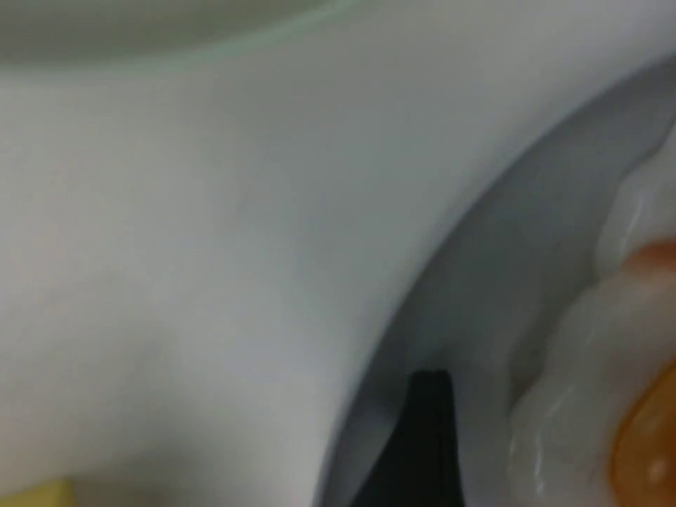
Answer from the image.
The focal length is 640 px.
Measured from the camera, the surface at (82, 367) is 111mm away.
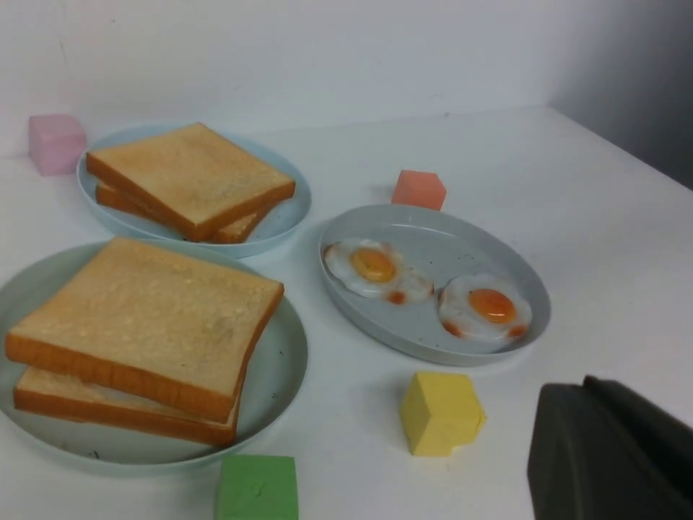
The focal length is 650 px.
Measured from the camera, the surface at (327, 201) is 625mm away.
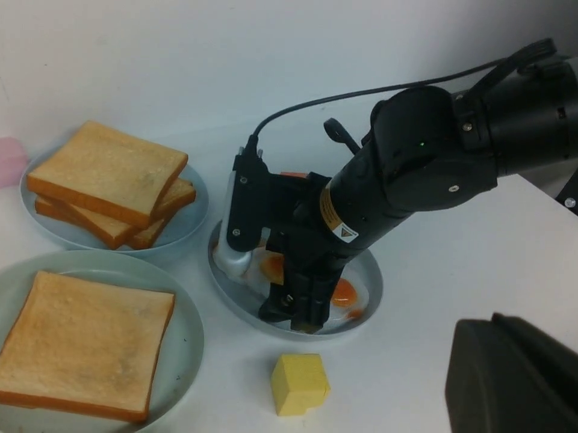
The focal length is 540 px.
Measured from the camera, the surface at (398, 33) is 867mm away.
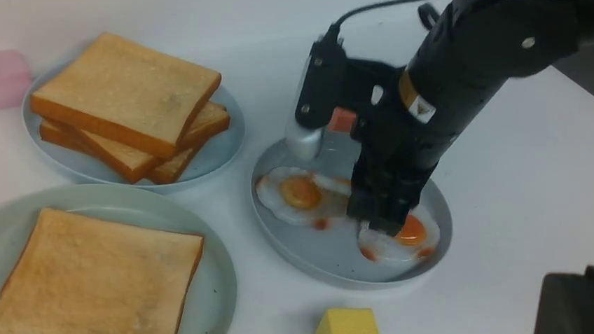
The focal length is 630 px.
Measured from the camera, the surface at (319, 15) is 795mm away.
